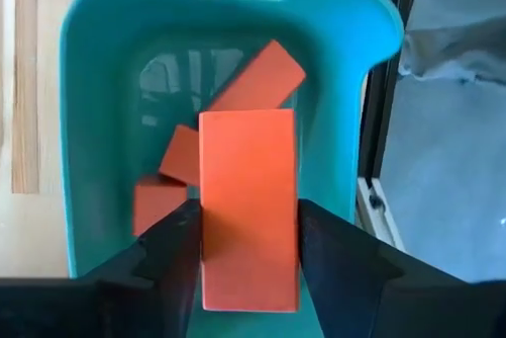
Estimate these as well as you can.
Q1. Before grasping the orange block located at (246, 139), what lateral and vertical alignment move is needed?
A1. 0.003 m left and 0.028 m up

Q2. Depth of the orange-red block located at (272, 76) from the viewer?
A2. 0.185 m

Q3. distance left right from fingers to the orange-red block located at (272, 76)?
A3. 0.017 m right

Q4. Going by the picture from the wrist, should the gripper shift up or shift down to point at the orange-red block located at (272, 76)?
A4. Up

